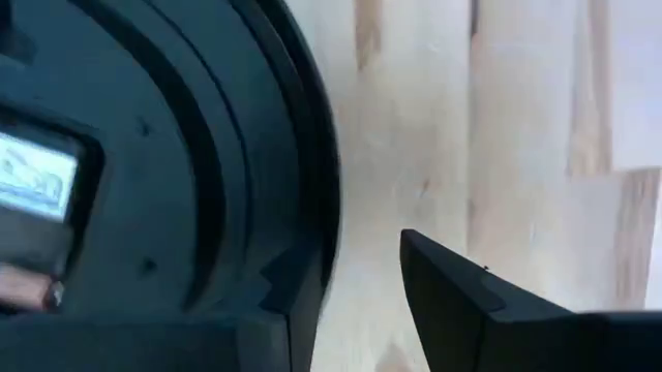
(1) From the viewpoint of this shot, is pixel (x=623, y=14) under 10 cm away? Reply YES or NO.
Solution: NO
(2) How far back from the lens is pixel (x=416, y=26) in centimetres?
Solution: about 12.9 cm
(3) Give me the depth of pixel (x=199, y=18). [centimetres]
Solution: about 11.3 cm
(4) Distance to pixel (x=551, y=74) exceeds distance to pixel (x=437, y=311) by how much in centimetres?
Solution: about 6.2 cm
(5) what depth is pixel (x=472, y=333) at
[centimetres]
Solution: about 6.3 cm
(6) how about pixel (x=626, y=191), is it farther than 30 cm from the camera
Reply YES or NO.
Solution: NO
